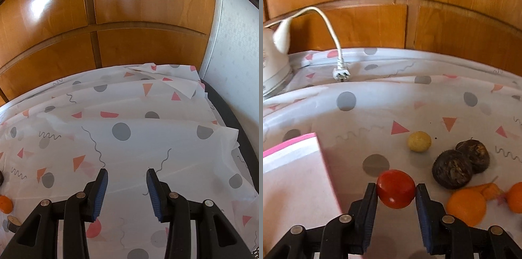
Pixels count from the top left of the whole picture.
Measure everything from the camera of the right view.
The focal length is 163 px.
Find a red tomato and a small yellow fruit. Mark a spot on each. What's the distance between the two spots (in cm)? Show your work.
Red tomato: at (397, 195), depth ~ 10.3 cm
Small yellow fruit: at (419, 141), depth ~ 19.0 cm
Offset across the image ~ 4.6 cm
Depth offset = 19.0 - 10.3 = 8.7 cm
Total distance = sqrt(offset across the image**2 + depth offset**2) = sqrt(4.6**2 + 8.7**2) = 9.8 cm
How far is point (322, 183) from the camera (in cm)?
16.2
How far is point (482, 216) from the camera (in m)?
0.13
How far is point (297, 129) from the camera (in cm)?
21.1
